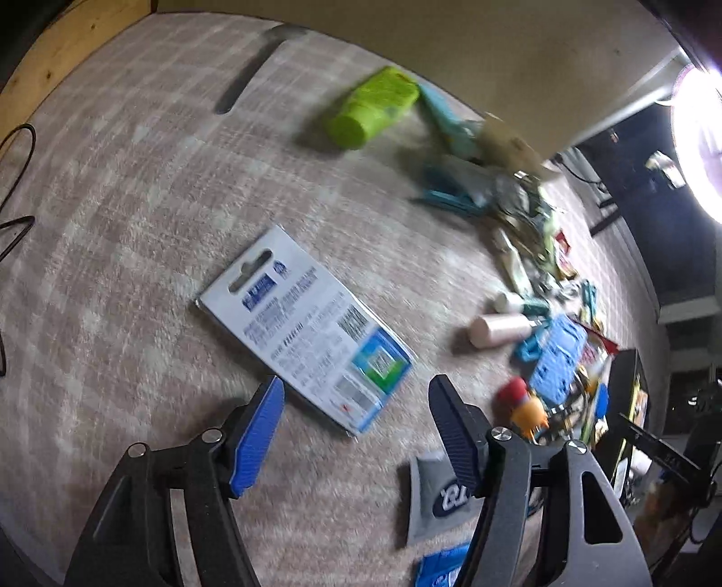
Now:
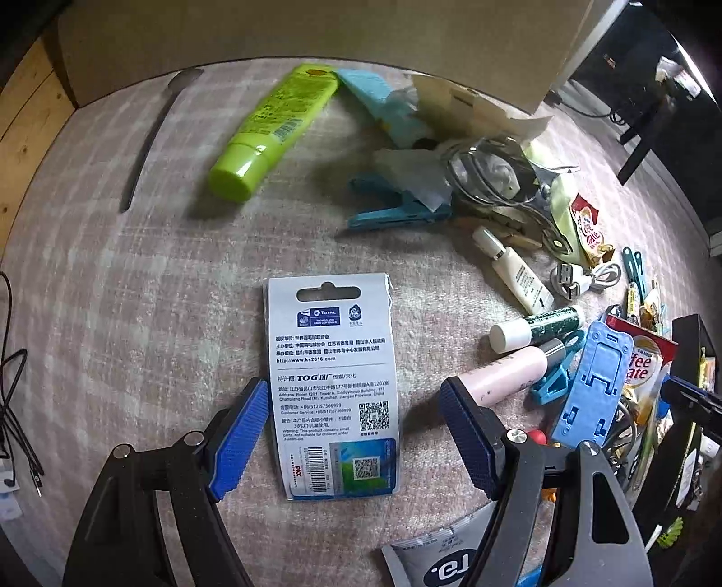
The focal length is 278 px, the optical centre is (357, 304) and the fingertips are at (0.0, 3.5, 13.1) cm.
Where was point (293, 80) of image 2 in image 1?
[388, 77]
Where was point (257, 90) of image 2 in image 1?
[355, 70]
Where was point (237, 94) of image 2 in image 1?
[338, 65]
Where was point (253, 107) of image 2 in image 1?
[354, 83]
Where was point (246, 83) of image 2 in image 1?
[345, 61]
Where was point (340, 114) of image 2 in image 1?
[416, 117]
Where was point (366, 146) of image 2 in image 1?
[432, 147]
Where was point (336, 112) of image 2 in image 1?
[413, 114]
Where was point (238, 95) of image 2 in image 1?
[339, 67]
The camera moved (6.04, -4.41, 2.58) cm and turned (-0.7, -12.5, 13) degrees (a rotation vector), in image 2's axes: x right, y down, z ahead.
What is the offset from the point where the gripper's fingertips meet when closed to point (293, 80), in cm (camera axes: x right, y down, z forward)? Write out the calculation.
Same point in image 1: (388, 77)
Lens distortion: too large to triangulate
Depth by eye ≈ 13.7 cm
Right of the camera ≈ -4.3 cm
Down from the camera ≈ -15.0 cm
Offset = (right, down, depth) − fingertips = (-4.3, -15.0, 13.7) − (0.0, 3.5, 13.1) = (-4.3, -18.5, 0.6) cm
Is that point where the fingertips would close? no
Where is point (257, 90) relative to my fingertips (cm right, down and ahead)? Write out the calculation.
Same point in image 1: (355, 70)
Lens distortion: too large to triangulate
Depth by eye ≈ 14.1 cm
Right of the camera ≈ -7.0 cm
Down from the camera ≈ -14.9 cm
Offset = (right, down, depth) − fingertips = (-7.0, -14.9, 14.1) − (0.0, 3.5, 13.1) = (-7.0, -18.4, 1.0) cm
Is that point where the fingertips would close? no
